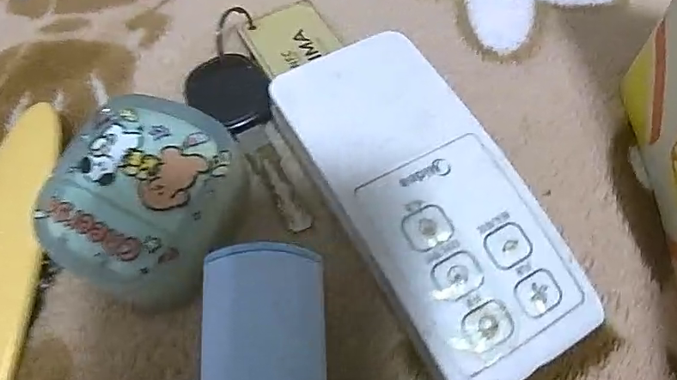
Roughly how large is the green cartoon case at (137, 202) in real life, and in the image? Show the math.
Actual size: about 5.7 cm
Opposite edges: (96, 285), (186, 105)
Apparent size = sqrt((186 - 96)^2 + (285 - 105)^2) = 201 px
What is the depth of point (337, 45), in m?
0.17
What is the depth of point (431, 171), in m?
0.14
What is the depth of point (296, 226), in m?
0.15
